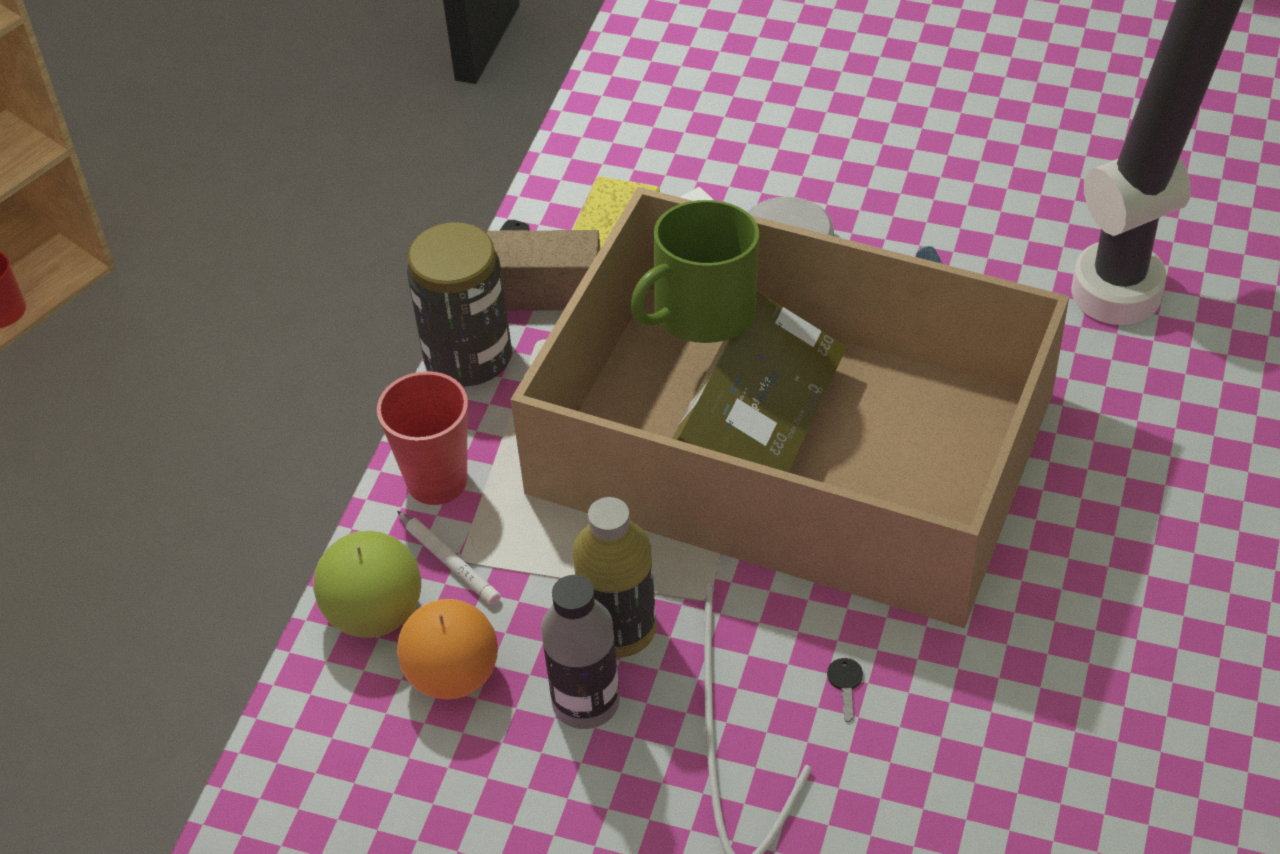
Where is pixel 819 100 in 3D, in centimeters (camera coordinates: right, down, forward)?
(17.7, -32.2, 197.2)

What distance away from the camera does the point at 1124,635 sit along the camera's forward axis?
1551 mm

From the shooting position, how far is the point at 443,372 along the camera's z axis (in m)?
1.733

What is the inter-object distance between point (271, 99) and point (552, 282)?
175.5 centimetres

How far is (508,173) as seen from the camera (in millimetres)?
3241

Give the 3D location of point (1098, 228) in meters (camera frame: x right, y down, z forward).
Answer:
(0.422, -0.183, 1.840)

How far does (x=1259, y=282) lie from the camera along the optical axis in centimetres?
178.7

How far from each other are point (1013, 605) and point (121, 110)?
2.263m

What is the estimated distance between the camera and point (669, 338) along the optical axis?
1769 millimetres

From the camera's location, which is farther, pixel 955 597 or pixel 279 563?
pixel 279 563

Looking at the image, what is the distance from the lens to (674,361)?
5.743ft

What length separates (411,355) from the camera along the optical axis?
2.991m

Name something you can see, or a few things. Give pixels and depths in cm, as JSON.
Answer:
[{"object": "jar", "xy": [459, 303], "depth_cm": 166.2}, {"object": "box", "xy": [543, 265], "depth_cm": 176.2}]

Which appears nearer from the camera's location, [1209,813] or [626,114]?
[1209,813]

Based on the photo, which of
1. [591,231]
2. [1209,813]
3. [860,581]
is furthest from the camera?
[591,231]

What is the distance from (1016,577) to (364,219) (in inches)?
71.47

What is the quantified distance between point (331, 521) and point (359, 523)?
3.794ft

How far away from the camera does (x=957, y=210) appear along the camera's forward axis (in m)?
1.864
